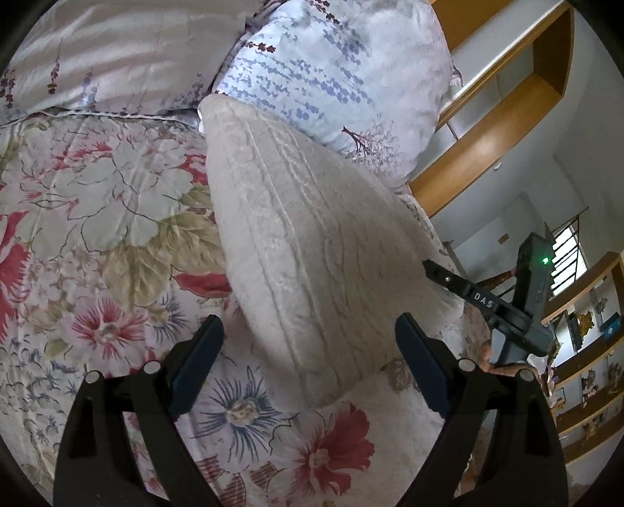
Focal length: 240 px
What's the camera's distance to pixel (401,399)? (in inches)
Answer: about 6.4 inches
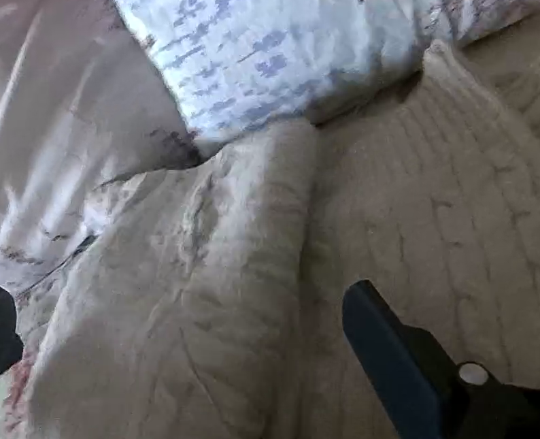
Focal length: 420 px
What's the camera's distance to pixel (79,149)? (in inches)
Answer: about 11.4 inches
